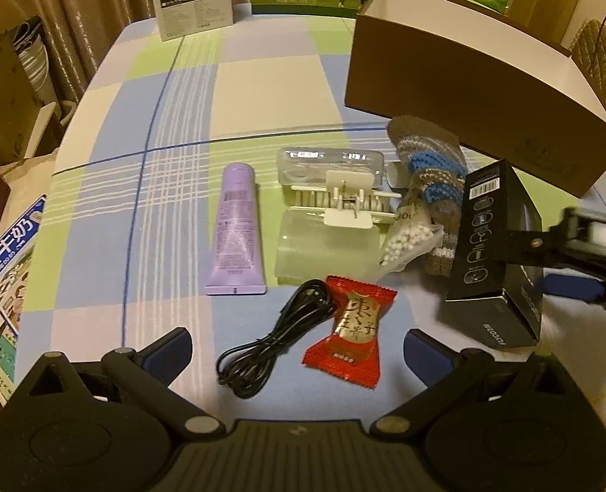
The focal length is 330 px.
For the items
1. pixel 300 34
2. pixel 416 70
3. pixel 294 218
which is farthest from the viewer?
pixel 300 34

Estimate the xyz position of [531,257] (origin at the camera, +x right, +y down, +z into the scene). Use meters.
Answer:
(0.129, 0.006, 0.152)

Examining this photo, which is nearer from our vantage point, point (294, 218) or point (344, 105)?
point (294, 218)

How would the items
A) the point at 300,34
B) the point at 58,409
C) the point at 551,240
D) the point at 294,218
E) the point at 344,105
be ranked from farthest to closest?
the point at 300,34 → the point at 344,105 → the point at 294,218 → the point at 551,240 → the point at 58,409

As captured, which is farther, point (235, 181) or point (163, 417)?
point (235, 181)

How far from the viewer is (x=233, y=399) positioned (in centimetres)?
19.3

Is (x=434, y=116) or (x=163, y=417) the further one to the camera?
(x=434, y=116)

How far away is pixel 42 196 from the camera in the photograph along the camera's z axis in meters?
0.505

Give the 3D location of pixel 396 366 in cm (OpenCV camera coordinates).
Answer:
(6.5, 8.3, 20.8)

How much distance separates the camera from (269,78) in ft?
1.242

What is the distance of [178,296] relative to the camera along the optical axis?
231mm

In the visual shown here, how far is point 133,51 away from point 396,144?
476 mm

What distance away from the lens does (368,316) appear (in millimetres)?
198

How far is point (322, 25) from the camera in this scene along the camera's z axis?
0.477 metres

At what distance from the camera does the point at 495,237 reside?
0.595 feet

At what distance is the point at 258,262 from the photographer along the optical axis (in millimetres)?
240

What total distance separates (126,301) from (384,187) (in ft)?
0.801

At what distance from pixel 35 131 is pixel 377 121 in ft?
3.888

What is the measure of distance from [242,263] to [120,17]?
1.508 m

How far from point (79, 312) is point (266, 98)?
300 mm

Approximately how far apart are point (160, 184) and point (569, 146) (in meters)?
0.440

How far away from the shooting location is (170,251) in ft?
0.821

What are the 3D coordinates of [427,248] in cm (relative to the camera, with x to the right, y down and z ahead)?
(8.2, 0.1, 20.3)
